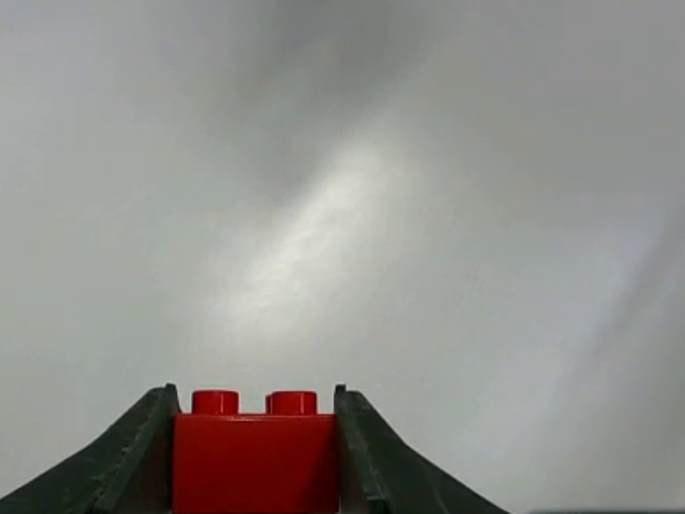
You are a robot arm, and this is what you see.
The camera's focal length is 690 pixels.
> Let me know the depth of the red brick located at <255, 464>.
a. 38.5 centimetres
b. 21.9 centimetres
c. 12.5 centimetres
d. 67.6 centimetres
c
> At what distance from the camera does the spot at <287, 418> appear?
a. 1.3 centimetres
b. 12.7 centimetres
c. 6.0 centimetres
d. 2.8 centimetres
b
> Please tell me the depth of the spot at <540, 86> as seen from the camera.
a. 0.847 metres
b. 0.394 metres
b
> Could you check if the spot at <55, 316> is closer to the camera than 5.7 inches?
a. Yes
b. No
b
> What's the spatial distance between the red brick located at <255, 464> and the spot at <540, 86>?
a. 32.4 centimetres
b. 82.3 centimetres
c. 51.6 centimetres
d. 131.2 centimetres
a
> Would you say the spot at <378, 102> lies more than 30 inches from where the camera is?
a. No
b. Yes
a
